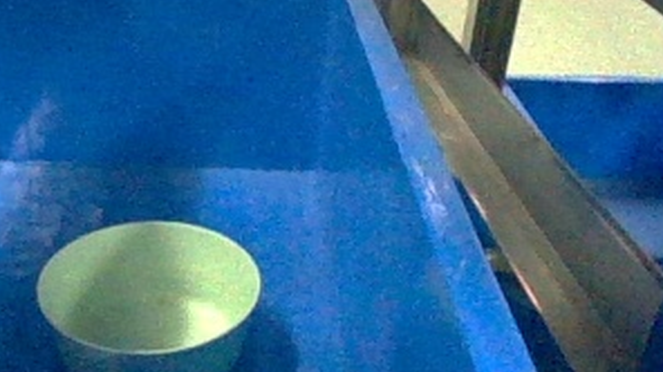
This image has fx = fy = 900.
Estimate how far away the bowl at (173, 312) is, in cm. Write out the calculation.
Actual span ~ 11.5 cm
Opposite edges: (41, 312), (251, 312)
Span in pixels = 251 - 41 = 210 px
Depth = focal length * actual span / span in pixels = 900 * 11.5 / 210 = 49.3 cm
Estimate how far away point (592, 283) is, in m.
0.61
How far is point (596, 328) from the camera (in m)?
0.57
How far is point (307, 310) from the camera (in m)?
0.55
